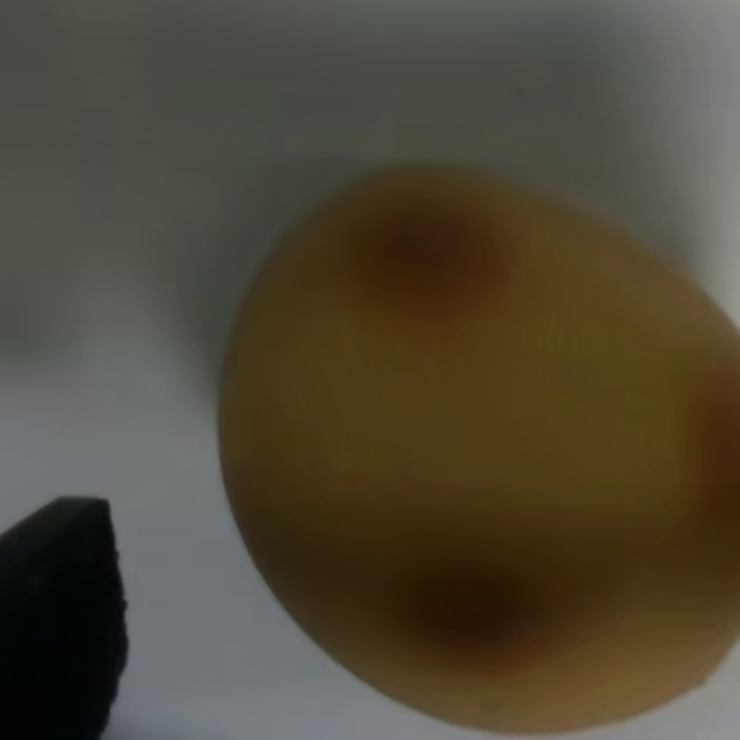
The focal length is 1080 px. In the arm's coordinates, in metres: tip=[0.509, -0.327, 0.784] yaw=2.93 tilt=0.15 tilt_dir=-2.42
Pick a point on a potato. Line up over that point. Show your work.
Potato: pixel (504, 454)
Going straight down, the gripper lands at: (548, 593)
Gap right in the image ~ -0.004 m
Gap up in the image ~ 0.015 m
Image right, in the arm's axes = (cos(yaw), sin(yaw)) = (cos(2.93), sin(2.93)) = (-0.978, 0.210)
Image up, in the arm's axes = (-sin(yaw), cos(yaw)) = (-0.210, -0.978)
Move = gap right * image right + gap up * image up = -0.004 * (-0.978, 0.210) + 0.015 * (-0.210, -0.978) = (0.001, -0.016) m
Goal = tip + move = (0.509, -0.327) + (0.001, -0.016) = (0.510, -0.343) m
Length of the move = sqrt(0.001**2 + (-0.016)**2) = 0.016 m
Already lined up (within 0.02 m)? 0.016 < 0.02, so yes
